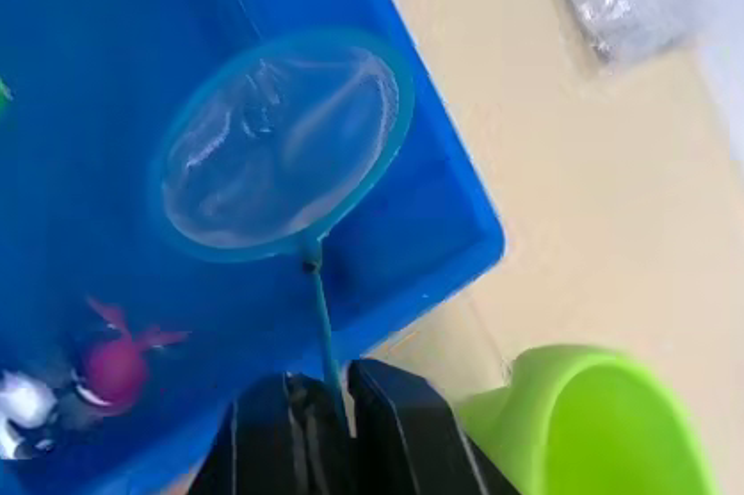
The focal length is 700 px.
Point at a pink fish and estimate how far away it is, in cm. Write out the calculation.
Position in the image: (114, 373)
Edges: (102, 413), (132, 335)
Span in pixels = sqrt((132 - 102)**2 + (413 - 335)**2) = 84 px
Physical span ~ 2.8 cm
Depth = focal length * physical span / span in pixels = 700 * 2.8 / 84 = 23.3 cm
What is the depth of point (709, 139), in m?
0.600
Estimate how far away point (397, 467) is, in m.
0.066
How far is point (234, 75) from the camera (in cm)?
19.8
